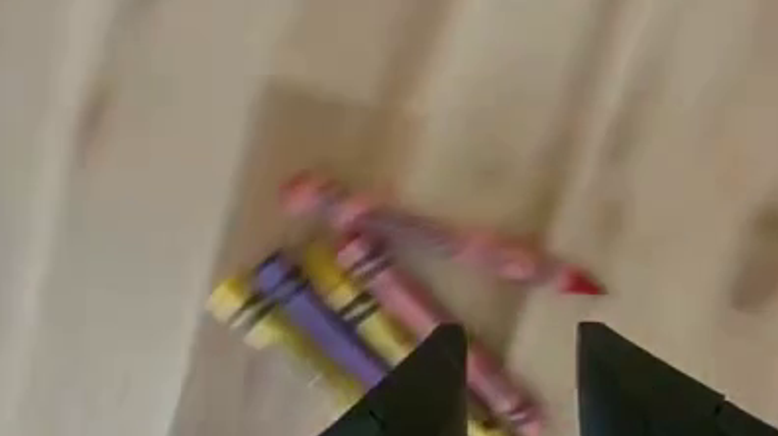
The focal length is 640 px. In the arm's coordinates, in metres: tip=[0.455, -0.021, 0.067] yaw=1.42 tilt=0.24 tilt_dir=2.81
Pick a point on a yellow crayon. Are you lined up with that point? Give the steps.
Yellow crayon: pixel (348, 299)
Where the gripper would land: (492, 282)
Offset right in the image ~ -0.041 m
Offset up in the image ~ -0.003 m
Image right, in the arm's axes = (cos(yaw), sin(yaw)) = (cos(1.42), sin(1.42)) = (0.150, 0.989)
Image up, in the arm's axes = (-sin(yaw), cos(yaw)) = (-0.989, 0.150)
Move = offset right * image right + offset up * image up = -0.041 * (0.150, 0.989) + (-0.003) * (-0.989, 0.150) = (-0.003, -0.041) m
Target = tip + move = (0.455, -0.021) + (-0.003, -0.041) = (0.452, -0.062) m
Length of the move = sqrt((-0.003)**2 + (-0.041)**2) = 0.041 m
Lined up (within 0.02 m)? 0.041 >= 0.02, so no
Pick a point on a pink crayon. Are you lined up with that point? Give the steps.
Pink crayon: pixel (405, 299)
Where the gripper would land: (492, 282)
Offset right in the image ~ -0.025 m
Offset up in the image ~ -0.004 m
Image right, in the arm's axes = (cos(yaw), sin(yaw)) = (cos(1.42), sin(1.42)) = (0.150, 0.989)
Image up, in the arm's axes = (-sin(yaw), cos(yaw)) = (-0.989, 0.150)
Move = offset right * image right + offset up * image up = -0.025 * (0.150, 0.989) + (-0.004) * (-0.989, 0.150) = (0.000, -0.025) m
Target = tip + move = (0.455, -0.021) + (0.000, -0.025) = (0.455, -0.046) m
Length of the move = sqrt(0.000**2 + (-0.025)**2) = 0.025 m
Lined up (within 0.02 m)? 0.025 >= 0.02, so no
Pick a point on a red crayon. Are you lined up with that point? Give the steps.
Red crayon: pixel (313, 193)
Where the gripper would land: (492, 282)
Offset right in the image ~ -0.050 m
Offset up in the image ~ 0.026 m
Image right, in the arm's axes = (cos(yaw), sin(yaw)) = (cos(1.42), sin(1.42)) = (0.150, 0.989)
Image up, in the arm's axes = (-sin(yaw), cos(yaw)) = (-0.989, 0.150)
Move = offset right * image right + offset up * image up = -0.050 * (0.150, 0.989) + 0.026 * (-0.989, 0.150) = (-0.033, -0.046) m
Target = tip + move = (0.455, -0.021) + (-0.033, -0.046) = (0.422, -0.067) m
Length of the move = sqrt((-0.033)**2 + (-0.046)**2) = 0.057 m
Lined up (within 0.02 m)? 0.057 >= 0.02, so no
